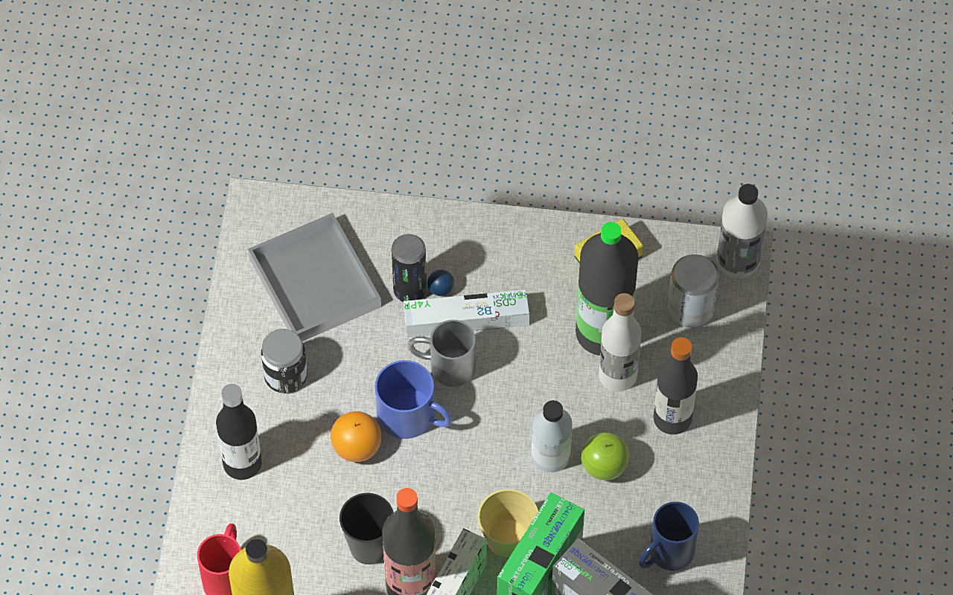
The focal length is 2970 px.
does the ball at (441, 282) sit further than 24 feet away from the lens No.
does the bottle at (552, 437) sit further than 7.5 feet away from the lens Yes.
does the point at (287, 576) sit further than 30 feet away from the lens No.
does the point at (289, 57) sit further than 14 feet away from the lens Yes.
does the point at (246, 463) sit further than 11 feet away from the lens Yes.
